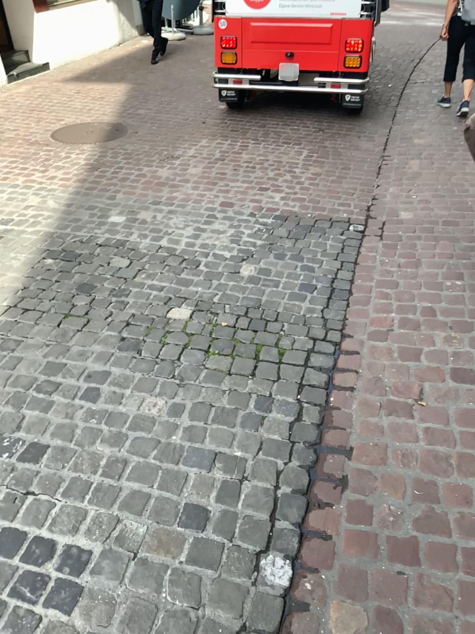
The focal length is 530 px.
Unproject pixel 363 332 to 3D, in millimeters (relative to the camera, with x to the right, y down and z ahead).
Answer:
(593, 101, 2467)

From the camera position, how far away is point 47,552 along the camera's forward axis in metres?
1.54

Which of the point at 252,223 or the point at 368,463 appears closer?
the point at 368,463

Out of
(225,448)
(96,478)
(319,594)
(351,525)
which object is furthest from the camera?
(225,448)

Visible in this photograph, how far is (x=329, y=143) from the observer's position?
4934 mm

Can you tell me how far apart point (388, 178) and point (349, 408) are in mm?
2697

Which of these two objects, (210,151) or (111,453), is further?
(210,151)

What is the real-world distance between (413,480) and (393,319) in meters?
0.95

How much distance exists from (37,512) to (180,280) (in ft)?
4.92

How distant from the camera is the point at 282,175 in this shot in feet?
13.8

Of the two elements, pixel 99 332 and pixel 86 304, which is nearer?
pixel 99 332

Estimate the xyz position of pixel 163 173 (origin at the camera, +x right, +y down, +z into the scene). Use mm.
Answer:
(-591, -1105, 4281)

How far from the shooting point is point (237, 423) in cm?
200

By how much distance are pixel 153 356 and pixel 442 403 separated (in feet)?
3.94

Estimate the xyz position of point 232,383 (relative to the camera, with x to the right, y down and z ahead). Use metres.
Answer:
(-0.02, 0.30, 2.18)

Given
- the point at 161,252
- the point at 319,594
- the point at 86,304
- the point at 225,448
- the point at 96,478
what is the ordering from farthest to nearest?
the point at 161,252
the point at 86,304
the point at 225,448
the point at 96,478
the point at 319,594

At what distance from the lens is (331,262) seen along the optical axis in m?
3.06

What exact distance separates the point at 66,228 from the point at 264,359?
71.1 inches

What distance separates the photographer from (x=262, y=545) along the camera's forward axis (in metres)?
1.58

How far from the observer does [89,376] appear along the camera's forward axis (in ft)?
7.19

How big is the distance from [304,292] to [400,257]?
69 cm

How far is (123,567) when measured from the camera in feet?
4.95

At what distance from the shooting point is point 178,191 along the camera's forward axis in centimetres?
396
